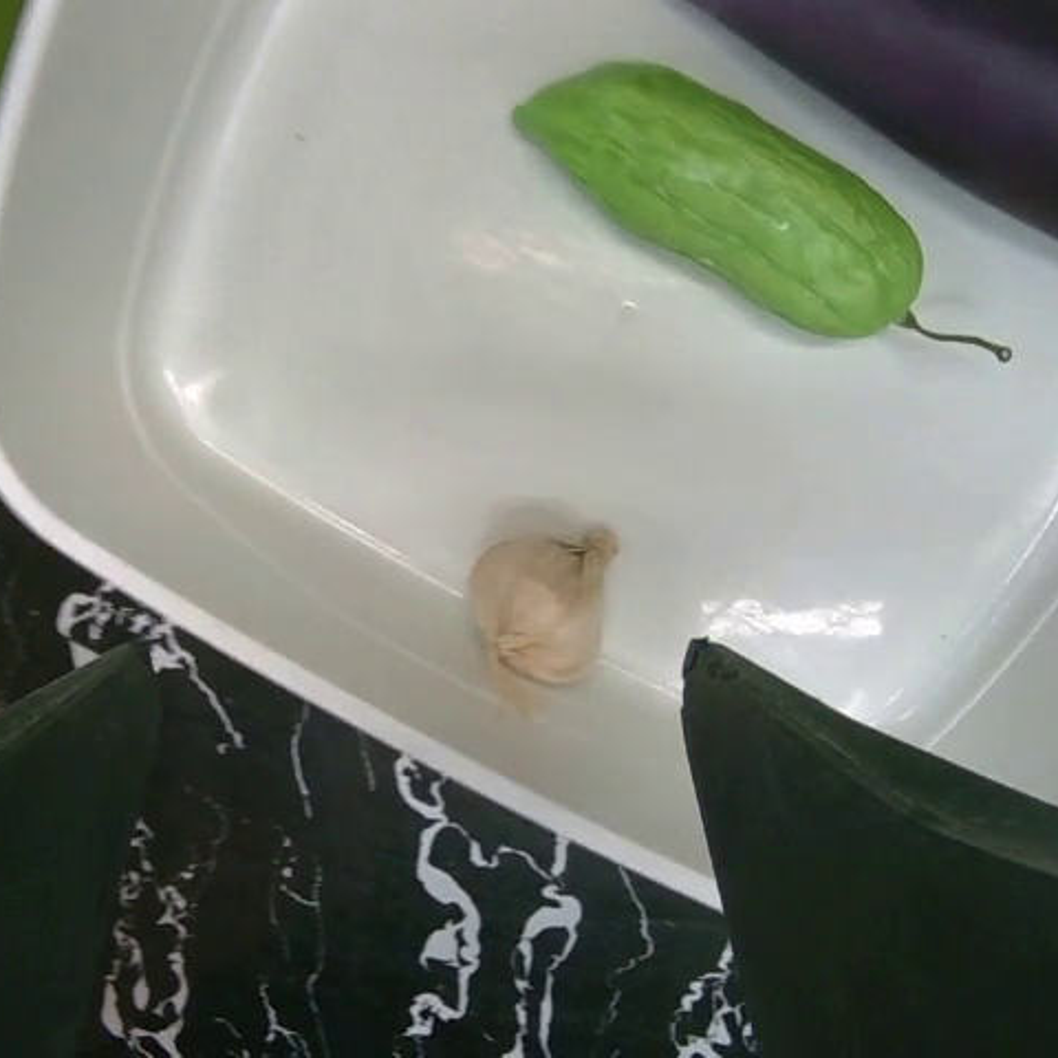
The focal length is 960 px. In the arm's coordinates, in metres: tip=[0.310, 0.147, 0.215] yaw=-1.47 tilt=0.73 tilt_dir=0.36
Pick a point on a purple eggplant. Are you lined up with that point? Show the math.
Purple eggplant: pixel (1028, 93)
Going straight down, the gripper lands at: (537, 501)
Error right in the image ≈ 0.131 m
Error up in the image ≈ 0.117 m
Image right, in the arm's axes = (cos(yaw), sin(yaw)) = (cos(-1.47), sin(-1.47)) = (0.101, -0.995)
Image up, in the arm's axes = (-sin(yaw), cos(yaw)) = (0.995, 0.101)
Move = error right · image right + error up · image up = 0.131 · (0.101, -0.995) + 0.117 · (0.995, 0.101) = (0.130, -0.119) m
Target = tip + move = (0.310, 0.147) + (0.130, -0.119) = (0.440, 0.028) m
Distance to move = √(0.130² + (-0.119)²) = 0.176 m
Lined up (within 0.02 m)? 0.176 ≥ 0.02, so no
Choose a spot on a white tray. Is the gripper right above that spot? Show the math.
White tray: pixel (327, 351)
Going straight down, the gripper lands at: (537, 501)
Error right in the image ≈ -0.075 m
Error up in the image ≈ 0.053 m
Image right, in the arm's axes = (cos(yaw), sin(yaw)) = (cos(-1.47), sin(-1.47)) = (0.101, -0.995)
Image up, in the arm's axes = (-sin(yaw), cos(yaw)) = (0.995, 0.101)
Move = error right · image right + error up · image up = -0.075 · (0.101, -0.995) + 0.053 · (0.995, 0.101) = (0.045, 0.080) m
Target = tip + move = (0.310, 0.147) + (0.045, 0.080) = (0.355, 0.227) m
Distance to move = √(0.045² + 0.080²) = 0.092 m
Lined up (within 0.02 m)? 0.092 ≥ 0.02, so no
